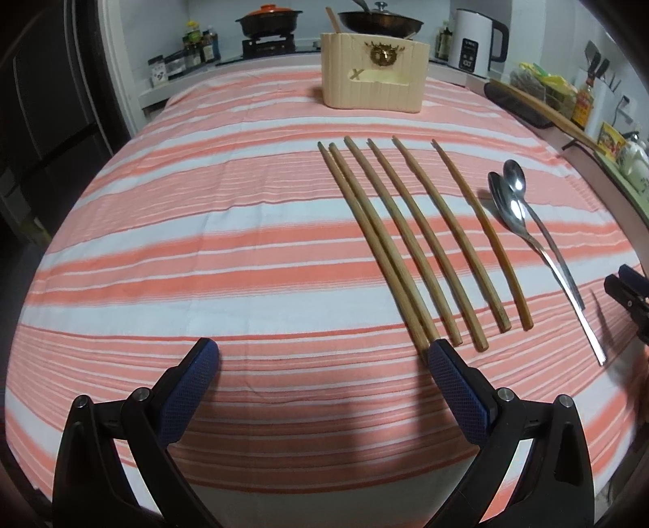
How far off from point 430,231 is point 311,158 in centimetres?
13.5

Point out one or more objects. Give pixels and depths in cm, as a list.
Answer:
- cream utensil holder [375, 74]: 27.6 cm

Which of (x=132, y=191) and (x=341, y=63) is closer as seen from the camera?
(x=132, y=191)

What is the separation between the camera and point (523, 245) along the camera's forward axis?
160 millimetres

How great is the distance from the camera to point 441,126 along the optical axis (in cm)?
29.5

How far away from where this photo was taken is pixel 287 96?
0.368 m

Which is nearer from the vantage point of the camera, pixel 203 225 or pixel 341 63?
pixel 203 225

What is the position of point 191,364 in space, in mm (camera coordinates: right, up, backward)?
(-53, -38, -86)

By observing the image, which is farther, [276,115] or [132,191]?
[276,115]

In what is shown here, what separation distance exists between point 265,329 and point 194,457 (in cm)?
8.1

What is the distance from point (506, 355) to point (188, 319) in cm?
18.8

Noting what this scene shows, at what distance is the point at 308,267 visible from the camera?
15.1 centimetres

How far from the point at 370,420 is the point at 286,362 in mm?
50

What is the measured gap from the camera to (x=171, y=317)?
13.1cm

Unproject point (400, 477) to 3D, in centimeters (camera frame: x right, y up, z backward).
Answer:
(3.6, -9.5, -8.0)

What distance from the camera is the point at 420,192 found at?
0.636ft

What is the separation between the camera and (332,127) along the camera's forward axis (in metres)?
0.274

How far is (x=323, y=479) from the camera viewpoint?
0.269 feet
